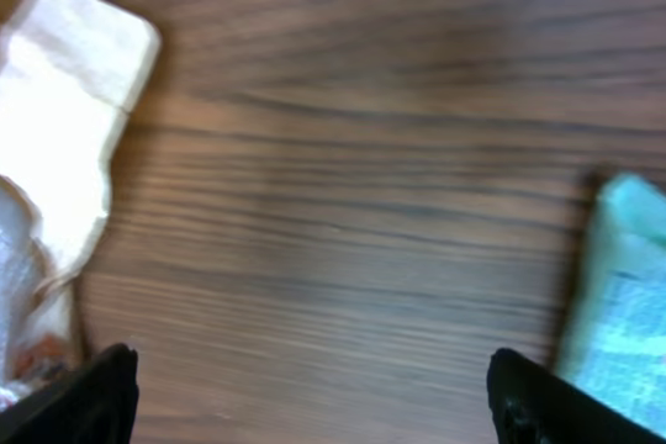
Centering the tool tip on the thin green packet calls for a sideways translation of 87 millimeters right.
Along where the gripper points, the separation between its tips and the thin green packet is 13 millimeters.
